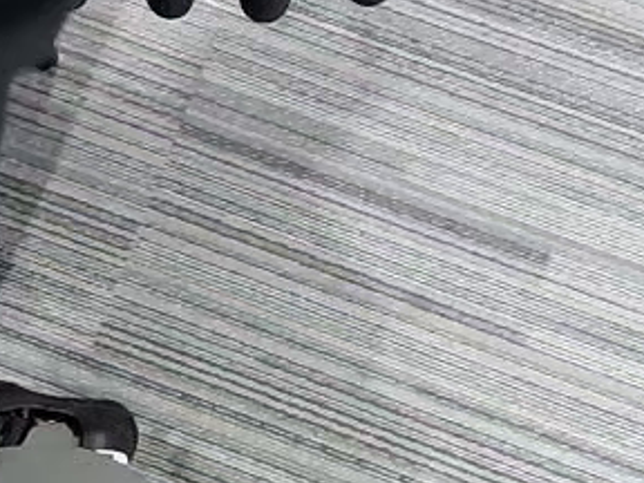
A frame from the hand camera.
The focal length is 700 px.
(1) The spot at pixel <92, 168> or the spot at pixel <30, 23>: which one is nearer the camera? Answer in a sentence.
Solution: In this photo, of the spot at pixel <92, 168> and the spot at pixel <30, 23>, the one closer to the camera is the spot at pixel <30, 23>.
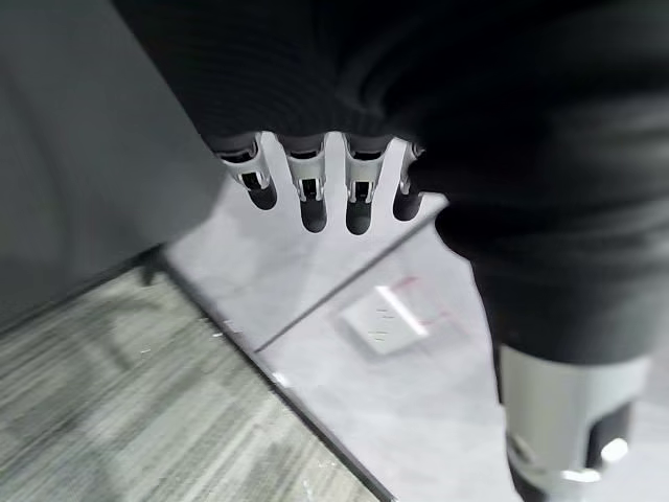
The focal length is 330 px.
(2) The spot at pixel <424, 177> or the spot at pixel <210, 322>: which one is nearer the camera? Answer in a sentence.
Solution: In this photo, of the spot at pixel <424, 177> and the spot at pixel <210, 322>, the one closer to the camera is the spot at pixel <424, 177>.
